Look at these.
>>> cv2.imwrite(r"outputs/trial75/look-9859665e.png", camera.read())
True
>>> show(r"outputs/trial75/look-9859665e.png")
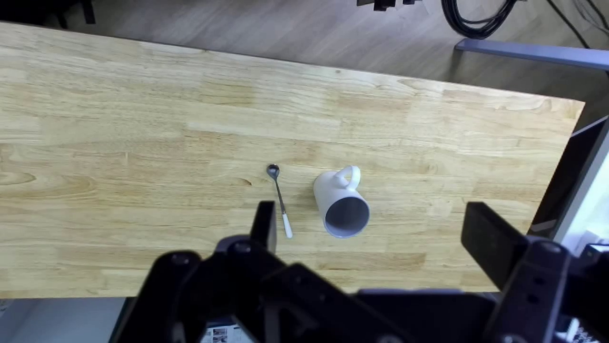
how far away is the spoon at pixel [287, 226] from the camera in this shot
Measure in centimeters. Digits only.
73.0
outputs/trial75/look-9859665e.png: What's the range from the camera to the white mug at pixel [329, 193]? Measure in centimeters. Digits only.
62.2
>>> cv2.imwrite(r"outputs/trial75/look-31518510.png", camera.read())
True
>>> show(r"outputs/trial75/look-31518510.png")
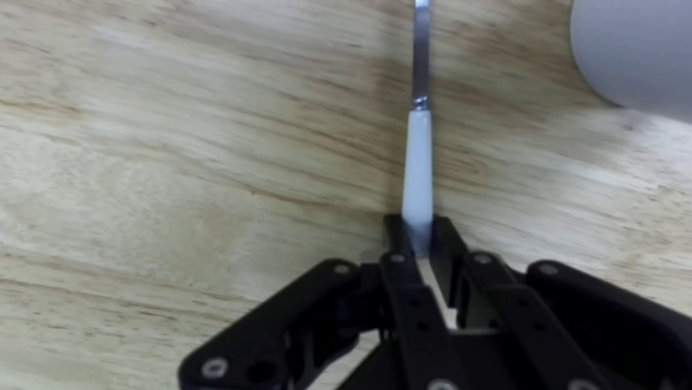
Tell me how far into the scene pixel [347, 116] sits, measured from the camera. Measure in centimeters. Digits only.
15.5
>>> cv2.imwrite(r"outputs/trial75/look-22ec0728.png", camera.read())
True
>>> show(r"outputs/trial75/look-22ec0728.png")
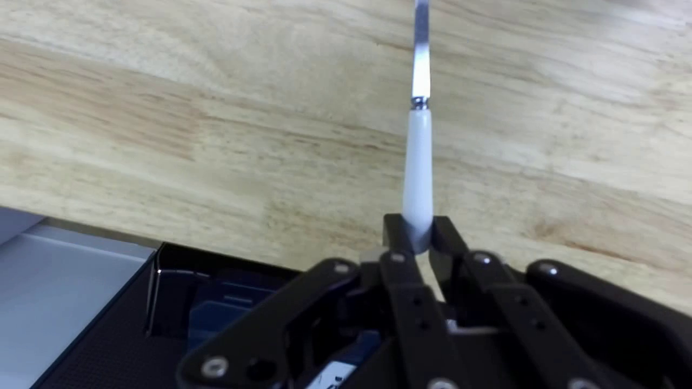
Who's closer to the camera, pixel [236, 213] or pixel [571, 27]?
pixel [571, 27]
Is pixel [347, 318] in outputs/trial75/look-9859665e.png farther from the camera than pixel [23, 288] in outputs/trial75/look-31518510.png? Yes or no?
No.
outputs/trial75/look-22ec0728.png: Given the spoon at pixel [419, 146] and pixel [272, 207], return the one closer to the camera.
spoon at pixel [419, 146]
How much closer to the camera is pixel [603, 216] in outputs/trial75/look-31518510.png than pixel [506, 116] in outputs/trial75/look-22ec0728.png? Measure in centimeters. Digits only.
7.5
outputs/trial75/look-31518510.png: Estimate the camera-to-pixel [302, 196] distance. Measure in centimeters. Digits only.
16.5
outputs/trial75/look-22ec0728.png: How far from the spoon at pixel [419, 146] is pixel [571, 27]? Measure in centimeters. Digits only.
14.5
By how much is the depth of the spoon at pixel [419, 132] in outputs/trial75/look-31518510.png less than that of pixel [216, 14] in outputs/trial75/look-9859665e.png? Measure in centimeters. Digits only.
106.7
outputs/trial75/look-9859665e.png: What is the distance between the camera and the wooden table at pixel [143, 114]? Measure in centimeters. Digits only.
59.6
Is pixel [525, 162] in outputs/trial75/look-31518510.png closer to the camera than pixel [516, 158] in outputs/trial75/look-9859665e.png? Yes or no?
Yes.
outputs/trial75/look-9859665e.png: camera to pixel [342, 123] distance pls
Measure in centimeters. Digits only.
66.8
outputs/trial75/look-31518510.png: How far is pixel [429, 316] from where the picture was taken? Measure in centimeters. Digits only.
9.3
